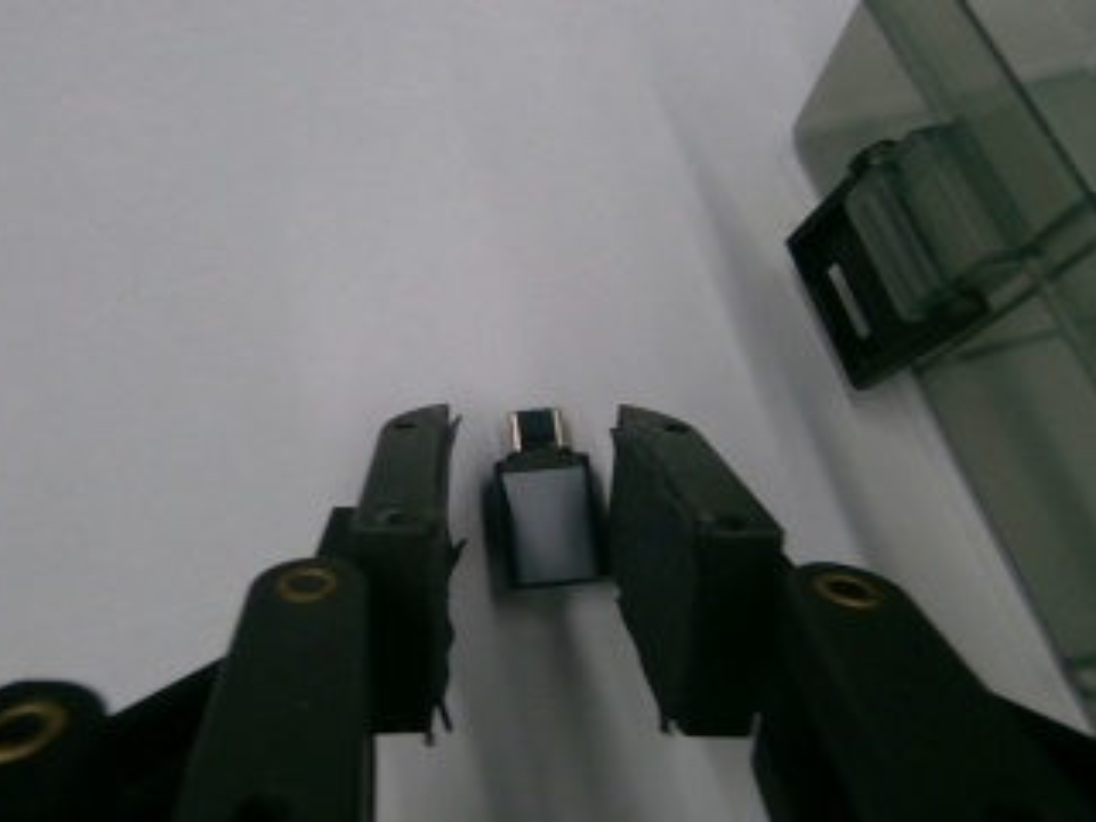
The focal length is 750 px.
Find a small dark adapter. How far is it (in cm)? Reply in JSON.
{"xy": [546, 515], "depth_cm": 10.5}
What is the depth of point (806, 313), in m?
0.121
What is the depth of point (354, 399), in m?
0.119
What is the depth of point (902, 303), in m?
0.099
